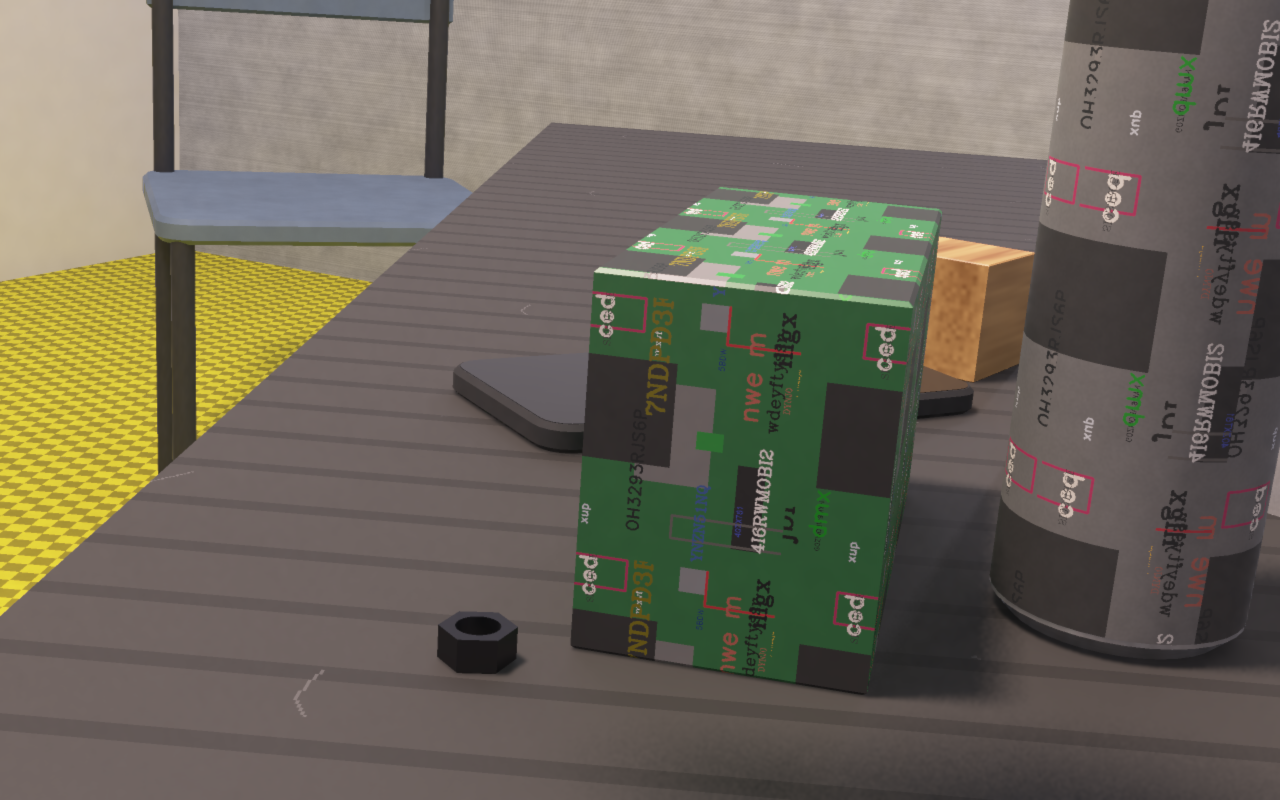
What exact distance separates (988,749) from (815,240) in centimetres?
11.1

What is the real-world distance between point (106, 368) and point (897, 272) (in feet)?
9.076

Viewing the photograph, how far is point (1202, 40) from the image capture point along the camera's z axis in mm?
278

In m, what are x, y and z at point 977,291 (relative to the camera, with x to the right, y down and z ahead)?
(0.112, -0.036, 0.516)

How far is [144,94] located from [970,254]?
3.588 meters

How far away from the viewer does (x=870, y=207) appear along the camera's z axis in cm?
37.8

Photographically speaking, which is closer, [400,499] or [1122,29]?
[1122,29]

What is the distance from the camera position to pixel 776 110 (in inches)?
127.36

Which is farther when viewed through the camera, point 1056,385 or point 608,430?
point 1056,385

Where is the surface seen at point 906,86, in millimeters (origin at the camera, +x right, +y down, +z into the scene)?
(533, -627, 3107)

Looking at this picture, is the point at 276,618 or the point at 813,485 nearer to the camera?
the point at 813,485

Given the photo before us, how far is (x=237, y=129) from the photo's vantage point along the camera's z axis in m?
3.846

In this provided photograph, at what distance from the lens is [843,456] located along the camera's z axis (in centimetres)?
27.6

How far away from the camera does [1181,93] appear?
281 mm

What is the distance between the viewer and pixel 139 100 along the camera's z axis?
12.405 ft

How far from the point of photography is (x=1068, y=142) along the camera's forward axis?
0.301 m

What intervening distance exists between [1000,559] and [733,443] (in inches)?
3.16
